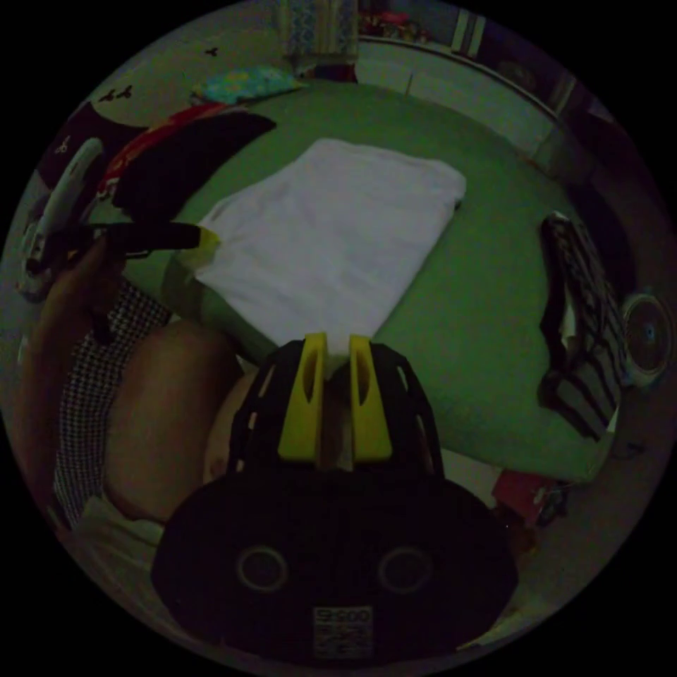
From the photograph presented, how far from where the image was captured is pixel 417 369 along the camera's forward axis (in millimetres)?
186

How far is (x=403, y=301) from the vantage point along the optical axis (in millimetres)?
198

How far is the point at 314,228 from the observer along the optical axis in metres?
0.21

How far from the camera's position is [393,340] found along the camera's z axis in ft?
0.62

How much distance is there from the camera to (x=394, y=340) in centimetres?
18.9

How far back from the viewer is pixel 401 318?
0.19m
